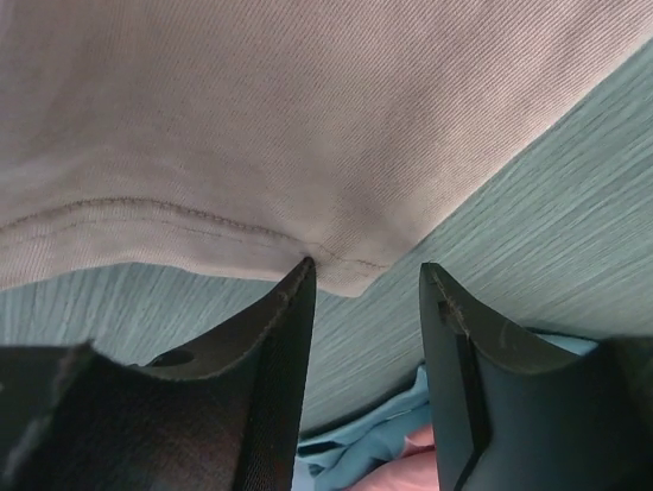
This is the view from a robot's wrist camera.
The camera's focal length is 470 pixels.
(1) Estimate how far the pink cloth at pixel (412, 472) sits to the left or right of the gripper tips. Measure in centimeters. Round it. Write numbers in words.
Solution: Two centimetres to the right.
